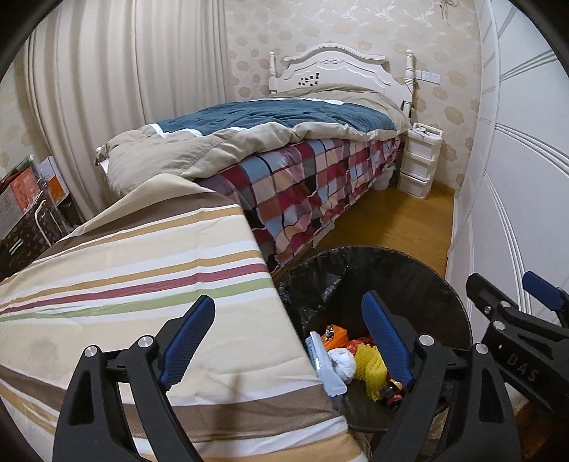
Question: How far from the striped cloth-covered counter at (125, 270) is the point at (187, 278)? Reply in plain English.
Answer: The distance is about 9.3 cm.

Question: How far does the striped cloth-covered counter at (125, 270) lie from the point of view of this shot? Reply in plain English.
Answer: Its depth is about 20.2 cm.

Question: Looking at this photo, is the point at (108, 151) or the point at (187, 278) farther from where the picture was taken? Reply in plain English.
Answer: I think the point at (108, 151).

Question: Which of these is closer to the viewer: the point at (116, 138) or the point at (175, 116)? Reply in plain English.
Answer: Should be the point at (116, 138).

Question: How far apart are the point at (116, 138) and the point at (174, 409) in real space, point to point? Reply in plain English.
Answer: 114.9 cm

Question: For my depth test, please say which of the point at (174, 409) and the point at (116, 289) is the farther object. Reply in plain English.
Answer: The point at (116, 289) is the more distant one.

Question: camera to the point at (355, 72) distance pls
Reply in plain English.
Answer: That's 148.5 cm.

